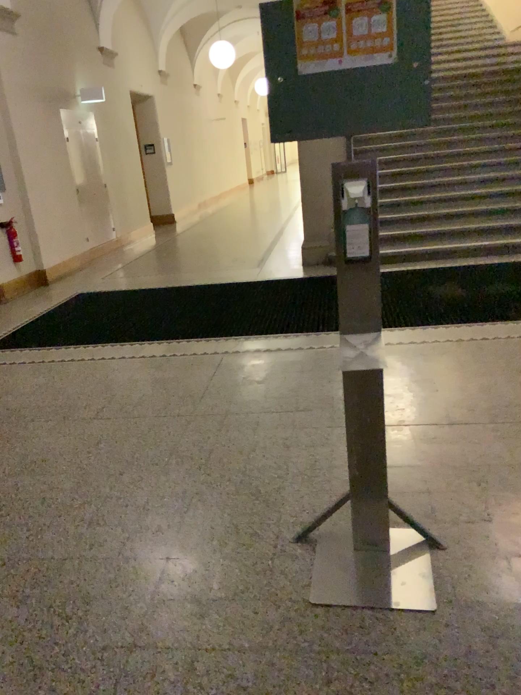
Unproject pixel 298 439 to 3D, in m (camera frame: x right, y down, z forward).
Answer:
(0.20, 0.50, 2.89)

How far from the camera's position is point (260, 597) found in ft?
6.20

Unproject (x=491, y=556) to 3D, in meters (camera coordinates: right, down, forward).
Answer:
(0.79, 0.74, 1.96)

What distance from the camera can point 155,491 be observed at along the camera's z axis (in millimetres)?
2562

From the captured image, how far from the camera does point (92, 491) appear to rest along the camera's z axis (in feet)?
8.54

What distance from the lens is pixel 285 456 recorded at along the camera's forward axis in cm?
276

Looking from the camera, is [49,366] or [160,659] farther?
[49,366]

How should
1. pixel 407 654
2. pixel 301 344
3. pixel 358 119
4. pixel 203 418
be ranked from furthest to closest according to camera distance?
pixel 301 344 → pixel 203 418 → pixel 358 119 → pixel 407 654

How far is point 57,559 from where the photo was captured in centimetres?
218

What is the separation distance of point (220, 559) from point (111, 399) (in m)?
1.77

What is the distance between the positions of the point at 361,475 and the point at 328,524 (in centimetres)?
32

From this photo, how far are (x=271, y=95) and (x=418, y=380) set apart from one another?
2114 millimetres

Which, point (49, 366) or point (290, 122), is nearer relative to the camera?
point (290, 122)

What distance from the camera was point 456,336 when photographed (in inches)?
158

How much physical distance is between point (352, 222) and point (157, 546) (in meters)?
1.42

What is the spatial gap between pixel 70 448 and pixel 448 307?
3.12 m

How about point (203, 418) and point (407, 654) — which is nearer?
point (407, 654)

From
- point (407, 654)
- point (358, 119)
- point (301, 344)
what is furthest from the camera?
point (301, 344)

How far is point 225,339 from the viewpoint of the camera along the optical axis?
4.57 m

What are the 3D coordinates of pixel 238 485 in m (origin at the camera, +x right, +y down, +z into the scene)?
(-0.09, 0.65, 2.55)

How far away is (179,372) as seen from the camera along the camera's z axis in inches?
156

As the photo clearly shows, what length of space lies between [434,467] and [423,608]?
0.84 metres

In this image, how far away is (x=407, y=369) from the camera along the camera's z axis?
11.7ft
